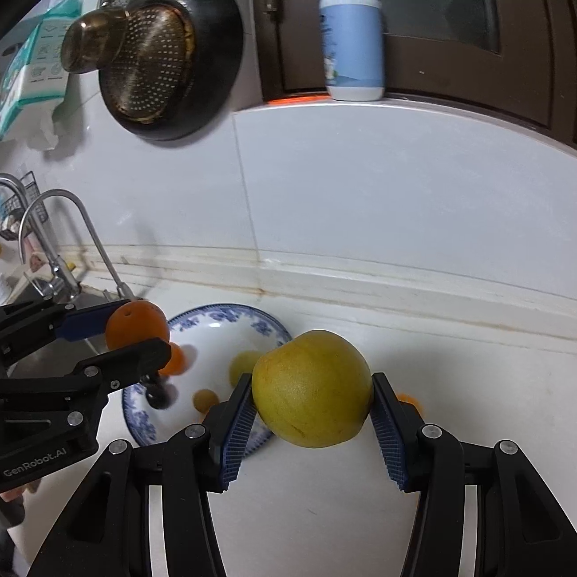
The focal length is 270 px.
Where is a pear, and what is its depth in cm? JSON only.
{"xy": [312, 389], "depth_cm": 9.3}
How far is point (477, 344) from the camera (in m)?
0.289
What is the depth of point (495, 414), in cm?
22.1
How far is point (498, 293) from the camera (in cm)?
28.1
